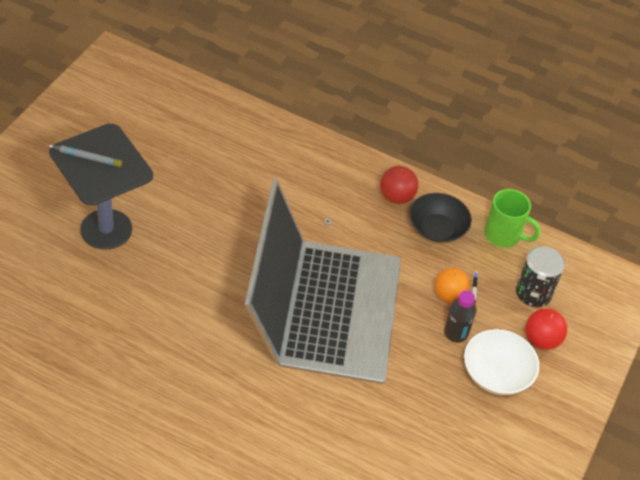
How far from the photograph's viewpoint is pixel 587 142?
363.2 centimetres

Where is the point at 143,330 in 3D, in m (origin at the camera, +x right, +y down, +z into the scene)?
(-0.332, 0.170, 2.259)

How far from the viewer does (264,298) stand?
2171mm

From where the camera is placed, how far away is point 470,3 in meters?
3.99

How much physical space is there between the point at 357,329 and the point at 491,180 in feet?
4.36

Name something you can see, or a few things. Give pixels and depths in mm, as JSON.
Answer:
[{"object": "marker", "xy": [88, 155], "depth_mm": 2236}, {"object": "bowl", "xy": [501, 362], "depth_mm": 2280}]

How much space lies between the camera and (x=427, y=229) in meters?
2.47

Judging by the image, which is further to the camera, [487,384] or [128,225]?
[128,225]

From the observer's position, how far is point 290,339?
2.26 meters

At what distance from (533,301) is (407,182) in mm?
354

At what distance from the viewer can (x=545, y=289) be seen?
2323mm

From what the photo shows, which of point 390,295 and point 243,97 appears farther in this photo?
point 243,97

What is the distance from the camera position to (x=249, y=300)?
210.0 centimetres

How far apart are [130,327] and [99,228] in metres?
0.24

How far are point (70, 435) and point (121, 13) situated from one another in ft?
6.61

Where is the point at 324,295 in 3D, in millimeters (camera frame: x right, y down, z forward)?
(9, 108, 2331)

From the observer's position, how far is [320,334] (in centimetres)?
227.3
